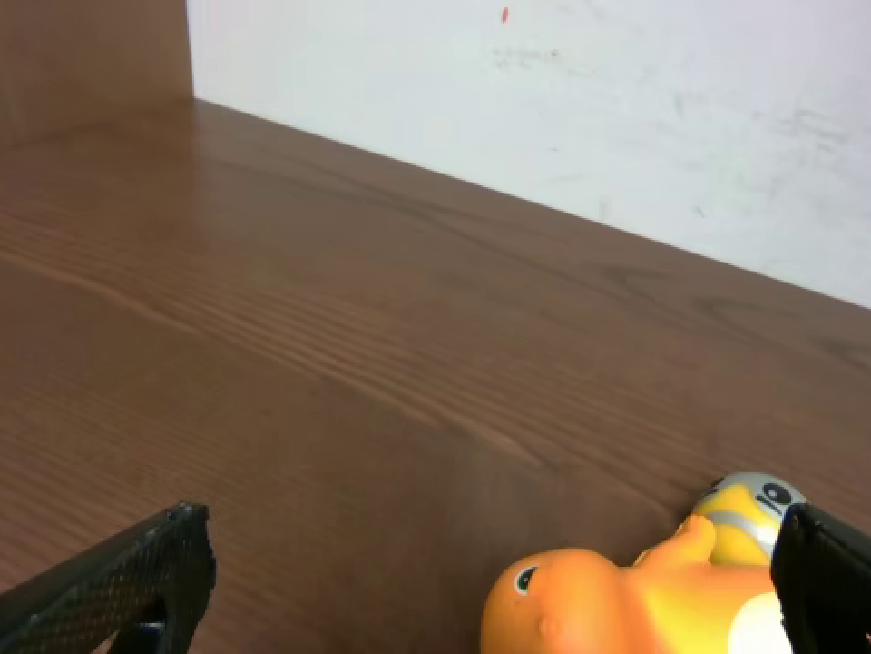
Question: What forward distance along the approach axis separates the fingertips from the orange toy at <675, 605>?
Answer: It's 7.4cm.

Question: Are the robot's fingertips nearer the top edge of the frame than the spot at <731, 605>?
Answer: Yes.

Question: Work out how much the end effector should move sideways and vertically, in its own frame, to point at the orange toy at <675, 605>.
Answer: Move 6.9cm right and 10.9cm down.

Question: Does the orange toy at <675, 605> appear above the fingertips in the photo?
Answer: No.

